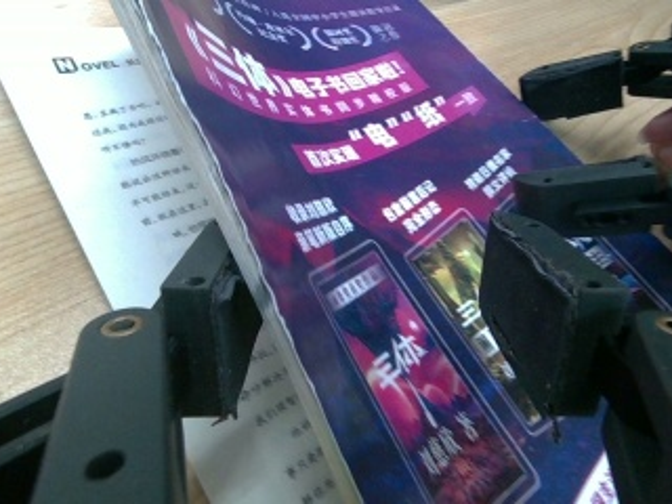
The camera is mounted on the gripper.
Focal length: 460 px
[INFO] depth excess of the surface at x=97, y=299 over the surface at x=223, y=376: 4 cm
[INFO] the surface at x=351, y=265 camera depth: 13 cm
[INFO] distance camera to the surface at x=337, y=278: 13 cm
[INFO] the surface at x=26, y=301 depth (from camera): 11 cm
